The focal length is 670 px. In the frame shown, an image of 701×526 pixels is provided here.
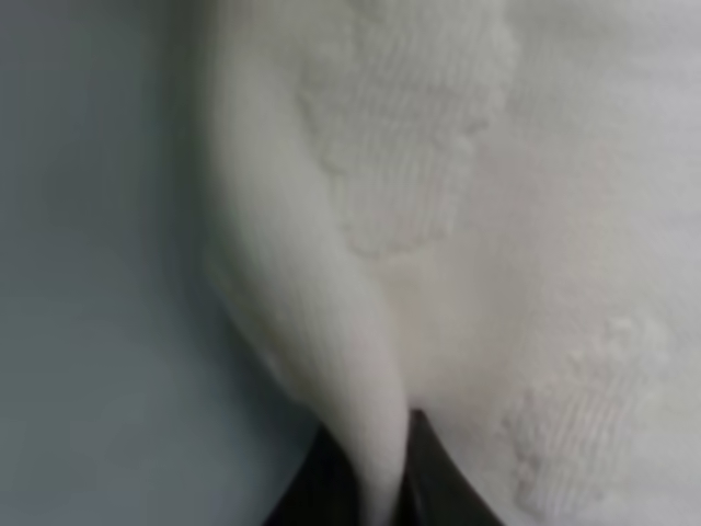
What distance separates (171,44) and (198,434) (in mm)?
61

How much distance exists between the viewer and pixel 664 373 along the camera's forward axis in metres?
0.106

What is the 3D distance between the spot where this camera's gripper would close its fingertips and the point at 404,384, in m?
0.023

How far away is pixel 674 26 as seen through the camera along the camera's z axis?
9.4 cm

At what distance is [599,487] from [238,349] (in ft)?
0.208

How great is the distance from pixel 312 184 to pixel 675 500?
64 millimetres

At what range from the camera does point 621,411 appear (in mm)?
106

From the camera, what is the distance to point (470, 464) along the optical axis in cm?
10.7

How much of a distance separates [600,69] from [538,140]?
0.50 inches

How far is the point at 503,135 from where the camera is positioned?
96 mm

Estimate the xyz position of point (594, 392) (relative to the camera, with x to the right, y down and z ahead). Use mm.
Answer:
(37, 20, 104)

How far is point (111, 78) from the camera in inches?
3.76

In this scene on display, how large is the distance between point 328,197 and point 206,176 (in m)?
0.018

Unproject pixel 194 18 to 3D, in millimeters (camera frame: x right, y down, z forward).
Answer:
(-21, -33, 91)

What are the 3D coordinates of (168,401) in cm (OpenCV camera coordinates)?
(-3.0, 2.2, 10.9)

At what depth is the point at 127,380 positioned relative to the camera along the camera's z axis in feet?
0.356

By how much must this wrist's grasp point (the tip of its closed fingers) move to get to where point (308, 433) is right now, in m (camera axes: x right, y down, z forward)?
(-0.010, -0.002, -0.008)

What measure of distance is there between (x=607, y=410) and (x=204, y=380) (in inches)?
2.51

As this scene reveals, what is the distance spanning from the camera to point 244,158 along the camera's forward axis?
9.3cm

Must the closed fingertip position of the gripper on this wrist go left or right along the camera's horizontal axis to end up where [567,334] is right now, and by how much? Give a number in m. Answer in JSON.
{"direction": "right", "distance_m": 0.030}

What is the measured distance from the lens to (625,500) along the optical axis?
0.326 ft
